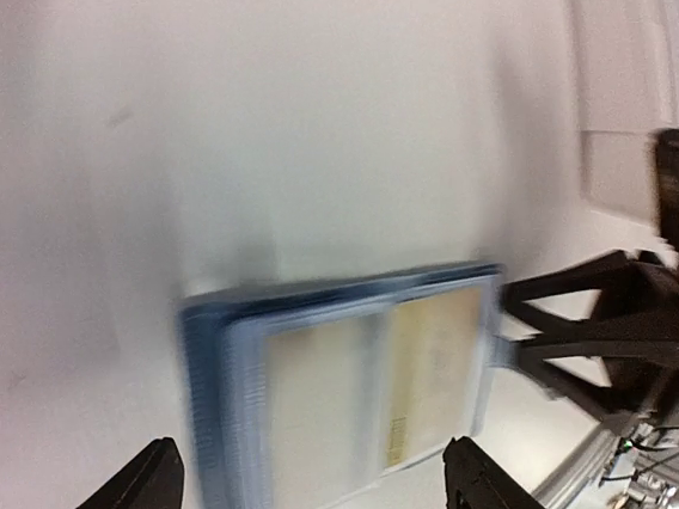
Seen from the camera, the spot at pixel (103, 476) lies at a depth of 4.6 inches.
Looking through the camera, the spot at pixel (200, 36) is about 4.5 inches away.
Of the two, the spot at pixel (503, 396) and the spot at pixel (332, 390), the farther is the spot at pixel (503, 396).
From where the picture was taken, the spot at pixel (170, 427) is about 5.1 inches away.
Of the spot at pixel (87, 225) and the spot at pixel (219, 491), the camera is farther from the spot at pixel (219, 491).
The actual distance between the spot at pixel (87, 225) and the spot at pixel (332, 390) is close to 4.0 inches.
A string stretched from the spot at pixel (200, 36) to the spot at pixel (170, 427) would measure 5.3 inches.
